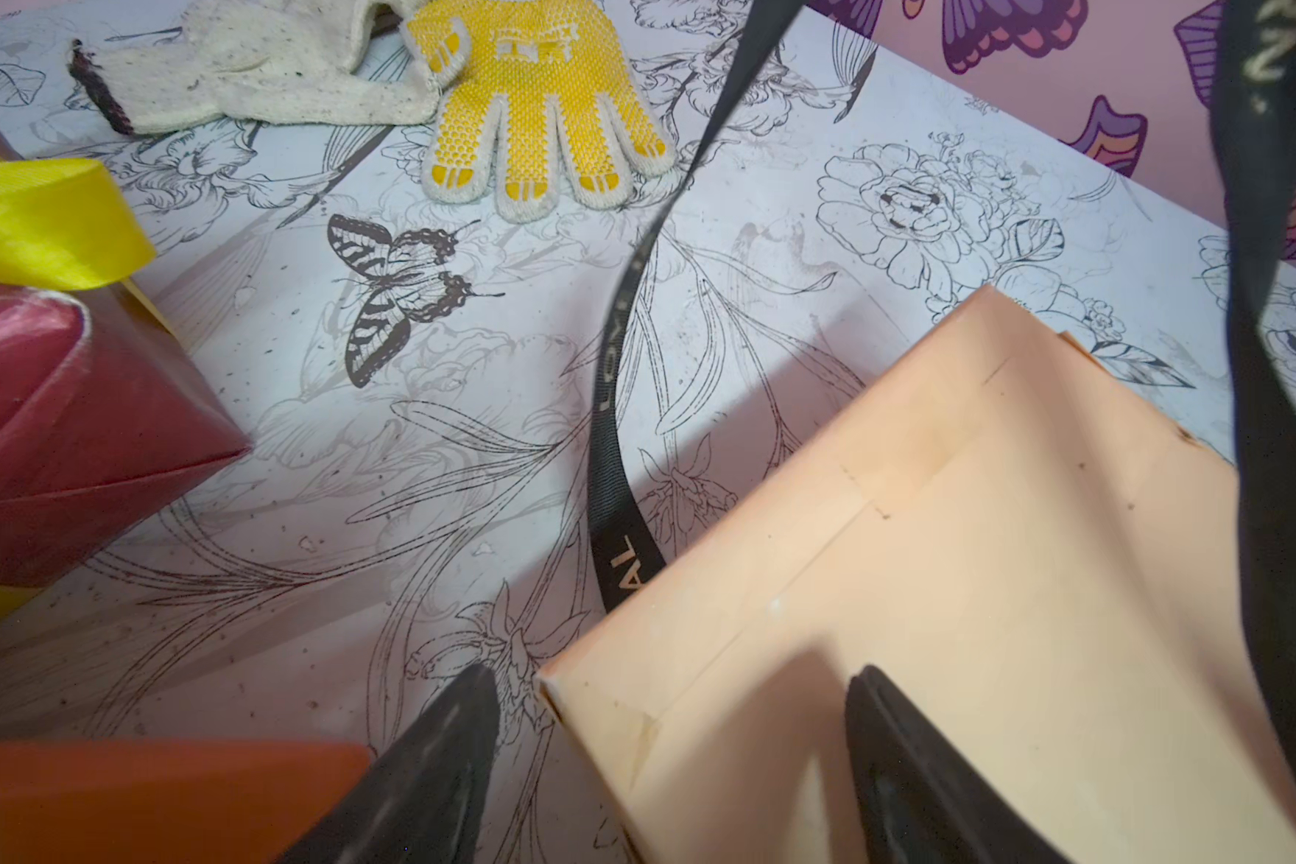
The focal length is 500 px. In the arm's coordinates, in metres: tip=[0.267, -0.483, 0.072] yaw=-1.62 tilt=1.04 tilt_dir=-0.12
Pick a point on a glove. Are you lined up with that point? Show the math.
Glove: at (543, 95)
Spot straight below the gripper: (674, 692)
Offset right in the picture ≈ -0.066 m
Offset up in the picture ≈ 0.275 m
Picture right, in the arm's axes = (cos(yaw), sin(yaw)) = (cos(-1.62), sin(-1.62)) = (-0.049, -0.999)
Picture up, in the arm's axes = (-sin(yaw), cos(yaw)) = (0.999, -0.049)
Move = offset right × picture right + offset up × picture up = -0.066 × (-0.049, -0.999) + 0.275 × (0.999, -0.049) = (0.278, 0.052) m
New position = tip + move = (0.267, -0.483) + (0.278, 0.052) = (0.545, -0.431) m
Distance to move = √(0.278² + 0.052²) = 0.283 m
Lined up (within 0.02 m)? 0.283 ≥ 0.02, so no
